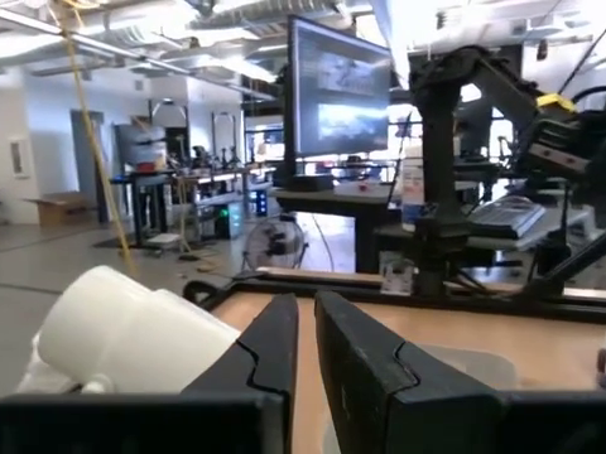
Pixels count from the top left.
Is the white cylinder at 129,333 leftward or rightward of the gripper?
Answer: left
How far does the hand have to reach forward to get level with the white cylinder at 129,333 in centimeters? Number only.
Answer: 16.0
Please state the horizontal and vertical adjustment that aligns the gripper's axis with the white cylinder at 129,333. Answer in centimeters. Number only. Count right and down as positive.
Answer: -11.0, 11.8
